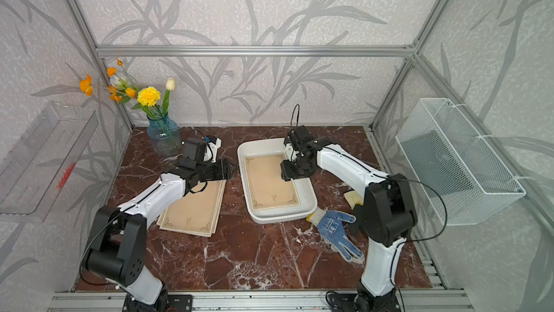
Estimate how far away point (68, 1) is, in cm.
80.7
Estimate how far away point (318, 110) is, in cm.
121.9
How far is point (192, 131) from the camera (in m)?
1.214
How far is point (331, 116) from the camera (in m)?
1.250
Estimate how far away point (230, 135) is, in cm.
120.6
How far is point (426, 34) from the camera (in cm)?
89.7
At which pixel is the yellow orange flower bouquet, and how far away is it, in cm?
(121, 85), 101.7 cm
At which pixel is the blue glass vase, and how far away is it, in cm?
(163, 133), 103.8 cm
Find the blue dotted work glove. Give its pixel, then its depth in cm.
(330, 223), 91.7 cm
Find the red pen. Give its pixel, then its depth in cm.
(67, 171), 67.9 cm
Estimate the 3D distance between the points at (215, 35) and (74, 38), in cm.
47.7
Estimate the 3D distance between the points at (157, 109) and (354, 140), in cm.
87.5
